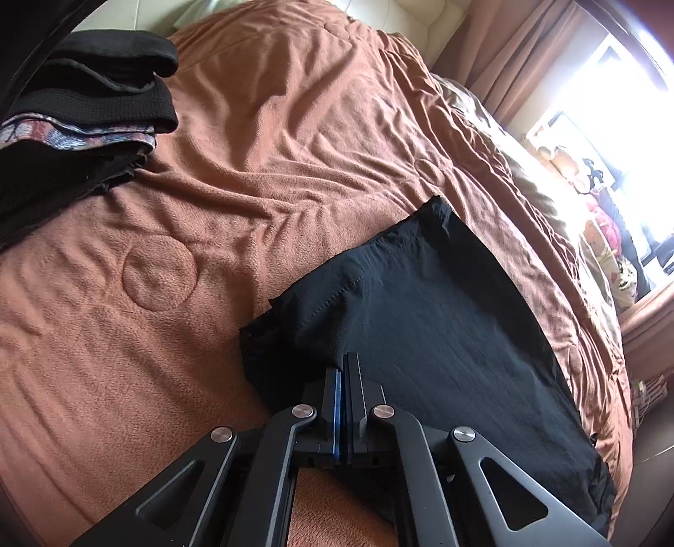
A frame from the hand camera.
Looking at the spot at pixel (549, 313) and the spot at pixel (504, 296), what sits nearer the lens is the spot at pixel (504, 296).
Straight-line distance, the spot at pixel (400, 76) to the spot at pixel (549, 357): 559mm.
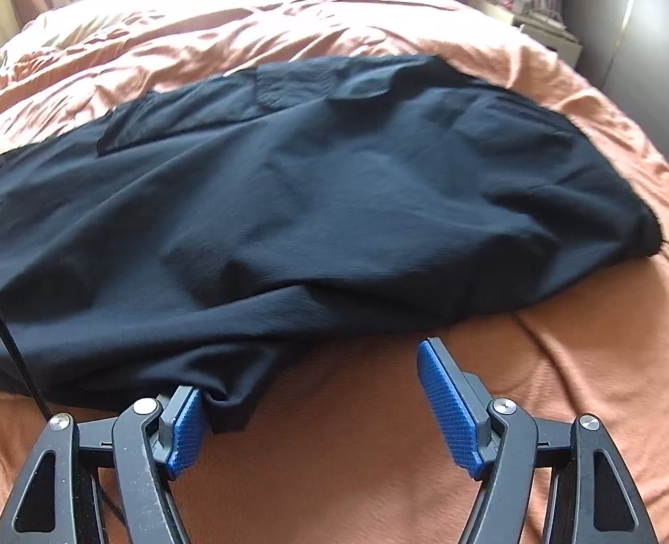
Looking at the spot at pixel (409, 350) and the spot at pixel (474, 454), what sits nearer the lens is the spot at pixel (474, 454).
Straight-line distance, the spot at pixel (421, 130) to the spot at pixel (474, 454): 185mm.
